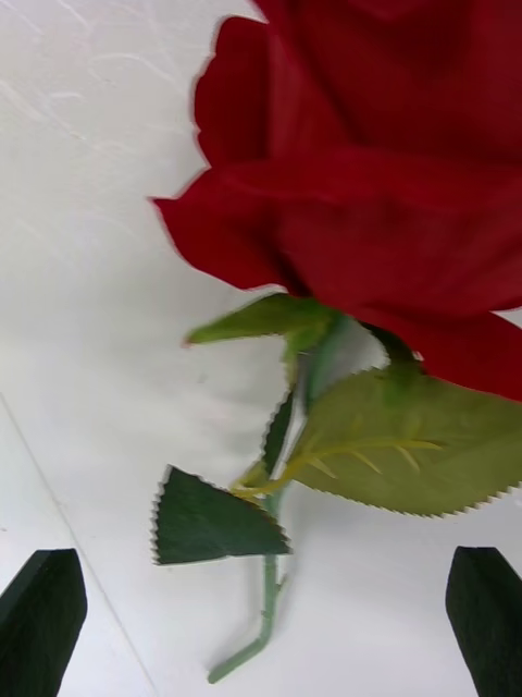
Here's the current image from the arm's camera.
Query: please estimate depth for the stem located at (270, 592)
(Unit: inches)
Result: 7.0 in
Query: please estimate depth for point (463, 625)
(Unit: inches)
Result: 3.6 in
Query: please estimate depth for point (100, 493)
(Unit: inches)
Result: 7.4 in
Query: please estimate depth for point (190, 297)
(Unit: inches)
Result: 5.4 in
